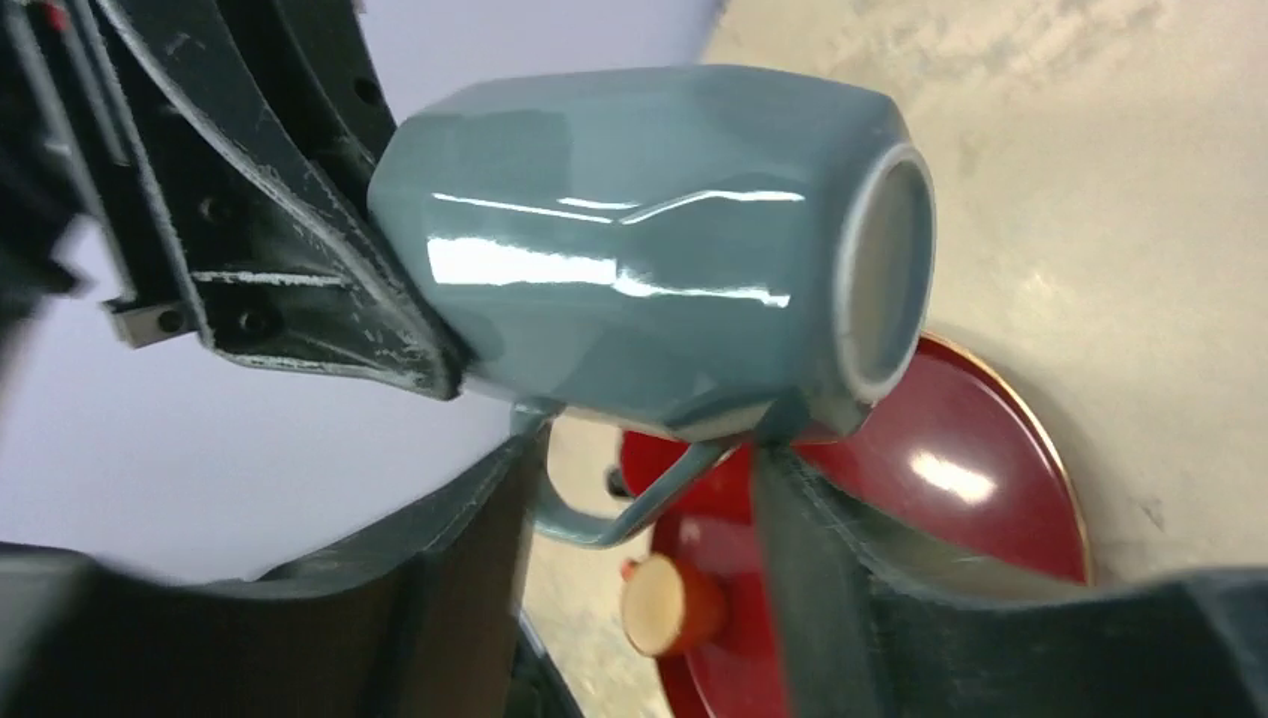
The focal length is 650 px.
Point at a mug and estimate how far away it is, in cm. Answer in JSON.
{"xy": [658, 225], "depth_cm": 11.0}
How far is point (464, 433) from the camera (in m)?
0.776
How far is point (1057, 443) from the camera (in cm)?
32.5
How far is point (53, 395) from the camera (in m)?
0.569
